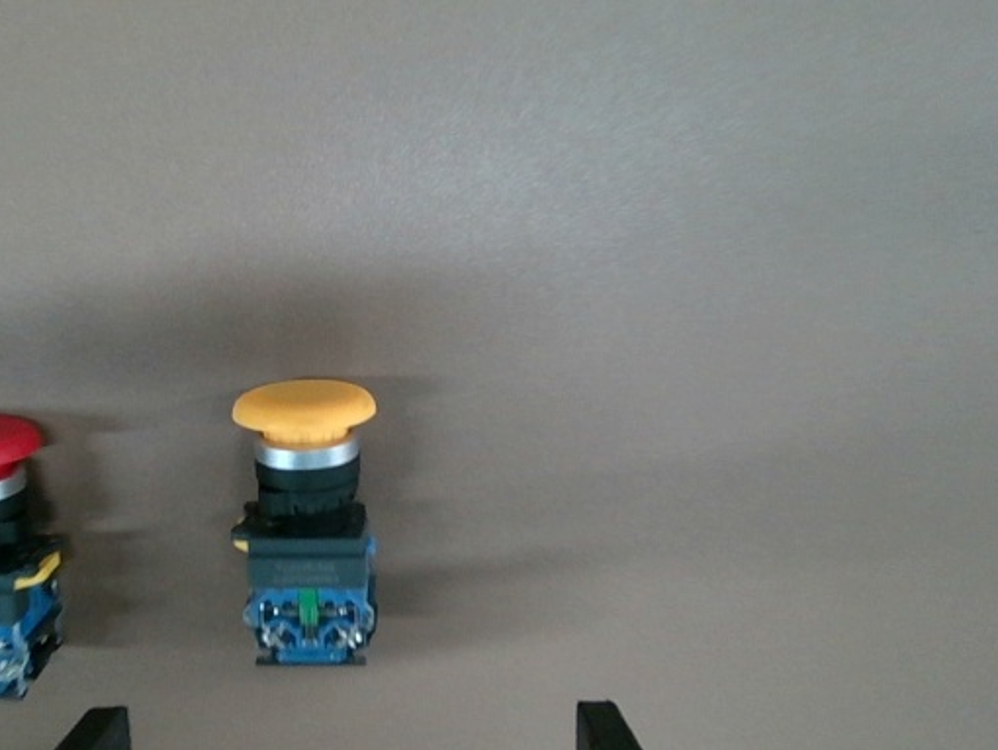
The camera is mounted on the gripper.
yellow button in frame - Y
